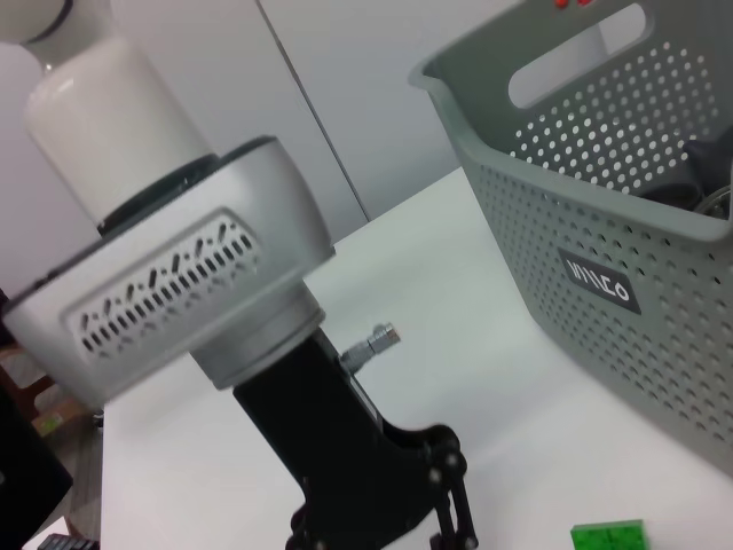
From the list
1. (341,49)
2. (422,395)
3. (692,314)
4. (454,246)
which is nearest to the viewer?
(692,314)

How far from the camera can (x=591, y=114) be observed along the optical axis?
0.507 metres

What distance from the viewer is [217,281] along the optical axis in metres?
0.250

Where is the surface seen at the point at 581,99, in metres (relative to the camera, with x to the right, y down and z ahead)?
(0.149, -0.129, 0.500)

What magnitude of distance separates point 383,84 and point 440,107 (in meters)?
0.394

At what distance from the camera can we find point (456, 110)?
15.44 inches

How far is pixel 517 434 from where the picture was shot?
412 millimetres

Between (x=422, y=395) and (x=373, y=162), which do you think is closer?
(x=422, y=395)

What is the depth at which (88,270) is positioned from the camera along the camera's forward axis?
0.245m

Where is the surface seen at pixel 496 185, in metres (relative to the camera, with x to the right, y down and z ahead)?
(0.069, -0.053, 0.390)

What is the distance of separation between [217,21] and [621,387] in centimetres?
53.4

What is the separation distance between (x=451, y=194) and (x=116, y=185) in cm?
51.0

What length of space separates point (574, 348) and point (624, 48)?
22.5cm

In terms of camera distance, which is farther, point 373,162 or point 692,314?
point 373,162

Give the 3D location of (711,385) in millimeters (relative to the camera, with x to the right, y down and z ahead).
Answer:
(139, 44, 288)

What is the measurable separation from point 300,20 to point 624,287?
52.8 cm

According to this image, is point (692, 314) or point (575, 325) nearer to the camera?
point (692, 314)

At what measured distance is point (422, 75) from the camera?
42.5 cm

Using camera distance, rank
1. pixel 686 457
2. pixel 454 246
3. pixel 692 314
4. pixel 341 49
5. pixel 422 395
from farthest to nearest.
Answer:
1. pixel 341 49
2. pixel 454 246
3. pixel 422 395
4. pixel 686 457
5. pixel 692 314

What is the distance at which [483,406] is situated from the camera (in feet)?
1.460

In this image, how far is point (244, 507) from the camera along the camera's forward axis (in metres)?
0.468

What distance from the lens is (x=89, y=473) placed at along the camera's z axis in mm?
2048

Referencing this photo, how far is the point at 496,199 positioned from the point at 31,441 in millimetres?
628
